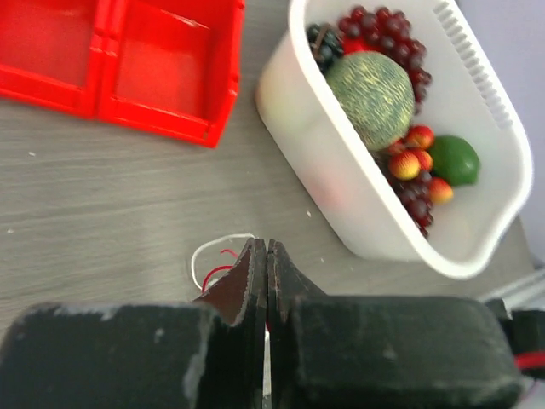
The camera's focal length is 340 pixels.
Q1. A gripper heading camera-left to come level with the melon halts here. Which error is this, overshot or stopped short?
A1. overshot

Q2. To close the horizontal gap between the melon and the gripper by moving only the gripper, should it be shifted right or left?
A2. right

